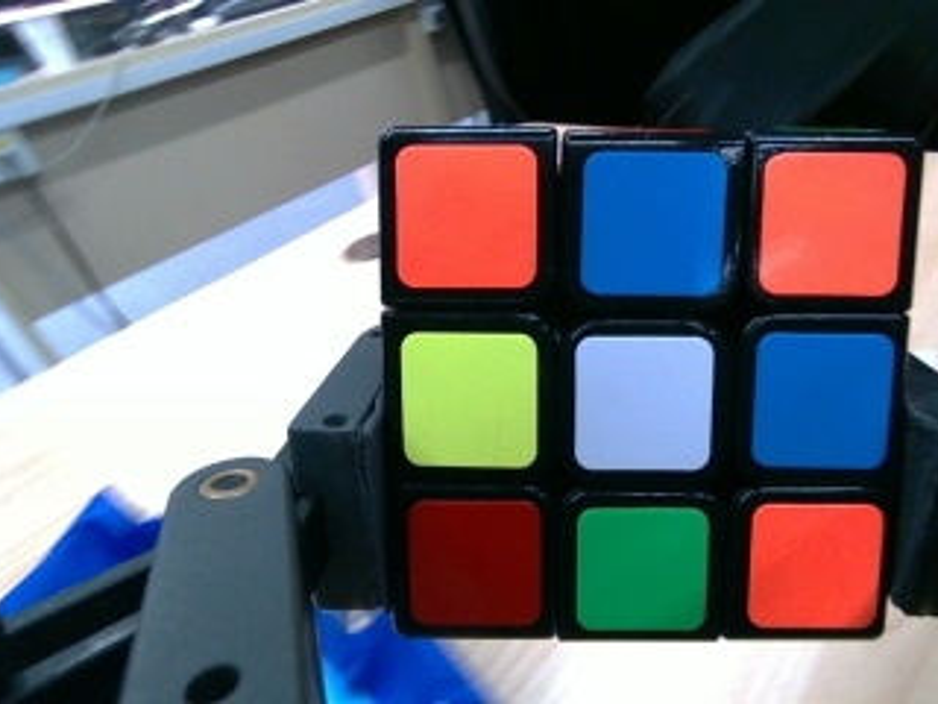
Teleop here, how wide is the cube @ (649, 385) so I can set the jaws?
=> 0.059 m.
How much distance separates the camera from the cube @ (649, 385)?
=> 0.073 m.
